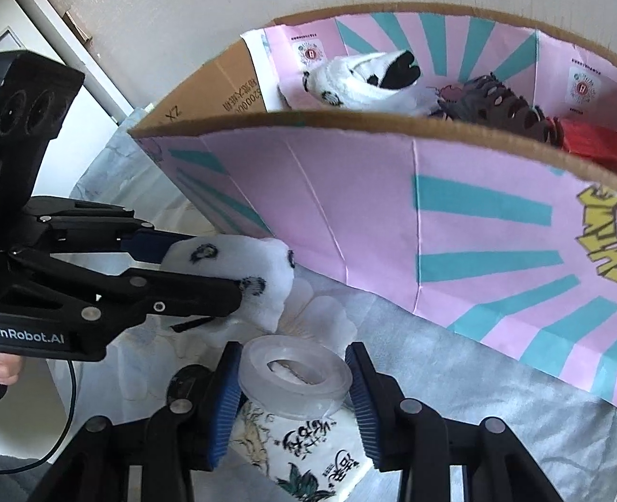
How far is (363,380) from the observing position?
0.094 meters

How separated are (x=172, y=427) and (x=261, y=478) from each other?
10.5cm

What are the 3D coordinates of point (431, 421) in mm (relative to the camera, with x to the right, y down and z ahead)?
(37, 49, 70)

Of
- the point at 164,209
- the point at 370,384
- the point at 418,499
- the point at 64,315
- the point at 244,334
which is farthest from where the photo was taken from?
the point at 164,209

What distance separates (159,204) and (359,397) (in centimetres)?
30.2

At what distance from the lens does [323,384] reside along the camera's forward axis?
0.326 ft

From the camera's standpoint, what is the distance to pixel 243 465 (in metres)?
0.134

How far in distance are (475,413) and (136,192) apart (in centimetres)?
41.8

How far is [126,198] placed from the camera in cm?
33.9

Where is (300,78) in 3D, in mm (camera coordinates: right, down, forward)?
(-4, -134, 201)

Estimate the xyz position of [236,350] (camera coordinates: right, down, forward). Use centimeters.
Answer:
(-2.7, 3.7, 10.3)

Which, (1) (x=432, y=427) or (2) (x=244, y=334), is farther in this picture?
(2) (x=244, y=334)

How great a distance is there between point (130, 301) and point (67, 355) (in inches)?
1.26

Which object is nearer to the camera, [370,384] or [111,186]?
[370,384]

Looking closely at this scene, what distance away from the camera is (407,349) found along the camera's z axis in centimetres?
14.4

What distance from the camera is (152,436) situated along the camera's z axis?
2.22 inches

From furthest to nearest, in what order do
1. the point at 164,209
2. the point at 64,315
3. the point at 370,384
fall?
the point at 164,209 → the point at 370,384 → the point at 64,315

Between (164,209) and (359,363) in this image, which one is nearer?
(359,363)

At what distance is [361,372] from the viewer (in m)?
0.098

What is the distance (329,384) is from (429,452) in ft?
0.157

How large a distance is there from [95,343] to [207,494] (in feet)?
0.431

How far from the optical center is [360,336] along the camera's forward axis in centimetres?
15.5

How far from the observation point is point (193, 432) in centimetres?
6.5
